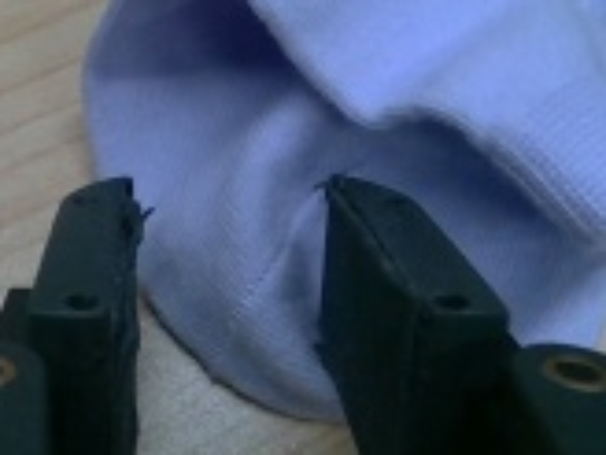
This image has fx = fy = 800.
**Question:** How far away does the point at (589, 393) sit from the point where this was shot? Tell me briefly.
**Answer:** Its depth is about 7.1 centimeters.

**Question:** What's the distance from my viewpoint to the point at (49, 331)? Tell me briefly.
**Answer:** The point at (49, 331) sits about 7.0 centimeters away.

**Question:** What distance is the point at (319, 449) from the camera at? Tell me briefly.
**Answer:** Estimated at 11.1 centimeters.

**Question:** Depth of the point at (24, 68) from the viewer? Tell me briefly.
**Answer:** It's roughly 12.8 centimeters from the lens.

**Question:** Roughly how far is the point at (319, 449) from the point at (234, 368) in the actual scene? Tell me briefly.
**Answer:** Close to 1.6 centimeters.

